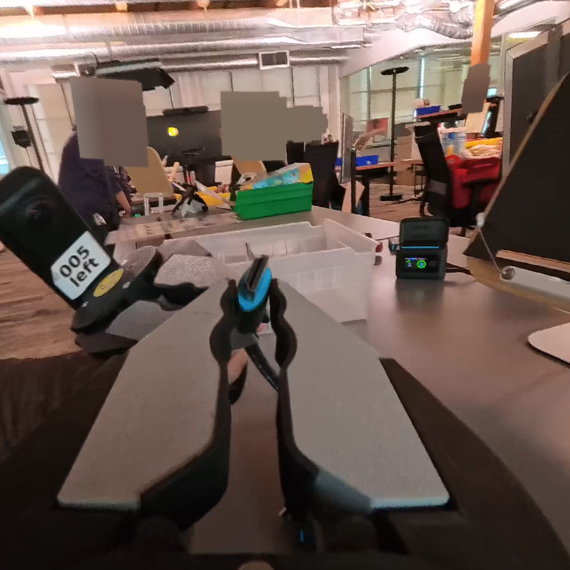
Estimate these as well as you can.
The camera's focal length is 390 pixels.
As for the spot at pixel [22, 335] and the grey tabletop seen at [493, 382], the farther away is the spot at pixel [22, 335].
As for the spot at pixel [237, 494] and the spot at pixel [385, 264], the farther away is the spot at pixel [385, 264].
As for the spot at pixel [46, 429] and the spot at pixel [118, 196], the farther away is the spot at pixel [118, 196].
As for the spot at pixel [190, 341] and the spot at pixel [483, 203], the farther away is the spot at pixel [483, 203].
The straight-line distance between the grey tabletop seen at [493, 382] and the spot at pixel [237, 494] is 26 centimetres.
